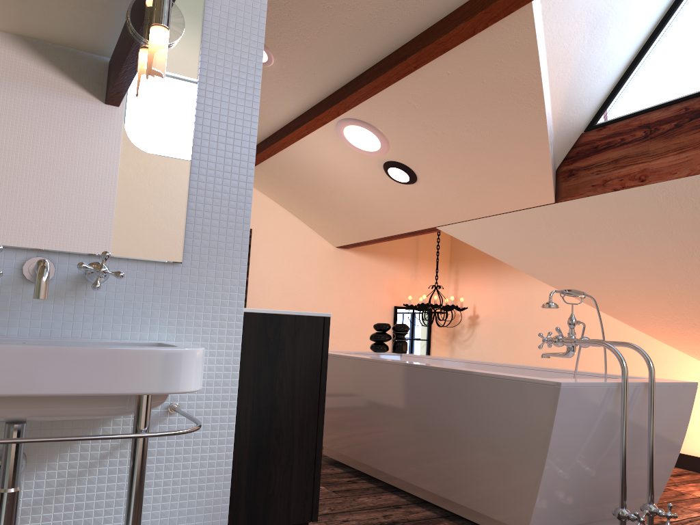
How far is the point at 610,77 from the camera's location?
3.05m

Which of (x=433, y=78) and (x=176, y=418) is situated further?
(x=433, y=78)

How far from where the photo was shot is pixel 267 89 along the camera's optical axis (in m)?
3.69

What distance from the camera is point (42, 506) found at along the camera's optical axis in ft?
4.29

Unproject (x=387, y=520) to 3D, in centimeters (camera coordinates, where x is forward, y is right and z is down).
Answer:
(260, 16, 100)

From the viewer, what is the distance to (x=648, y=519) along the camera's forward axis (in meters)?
2.27

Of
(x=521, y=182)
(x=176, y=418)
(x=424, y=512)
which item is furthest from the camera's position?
(x=521, y=182)

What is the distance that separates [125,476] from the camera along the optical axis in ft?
4.55

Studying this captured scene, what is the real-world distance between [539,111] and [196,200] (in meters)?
1.92

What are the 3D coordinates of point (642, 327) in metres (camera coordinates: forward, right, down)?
(3.40, 1.64, 0.23)

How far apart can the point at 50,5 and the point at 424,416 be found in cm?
212

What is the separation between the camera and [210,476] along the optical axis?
4.88 ft

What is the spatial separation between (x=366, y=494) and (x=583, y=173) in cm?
201

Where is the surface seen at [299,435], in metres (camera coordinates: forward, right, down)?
(1.87, -0.16, 0.46)

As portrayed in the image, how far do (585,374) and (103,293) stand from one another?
7.44 ft

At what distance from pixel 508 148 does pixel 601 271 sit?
891mm

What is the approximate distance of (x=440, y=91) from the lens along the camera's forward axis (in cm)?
300

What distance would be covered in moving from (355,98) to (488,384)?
1726 millimetres

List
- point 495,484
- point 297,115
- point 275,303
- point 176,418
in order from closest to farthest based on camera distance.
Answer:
point 176,418 < point 495,484 < point 297,115 < point 275,303

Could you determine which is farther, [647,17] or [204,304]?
[647,17]

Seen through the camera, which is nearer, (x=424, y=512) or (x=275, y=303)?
(x=424, y=512)

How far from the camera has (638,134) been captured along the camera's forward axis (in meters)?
2.95

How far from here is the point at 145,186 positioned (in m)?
1.41
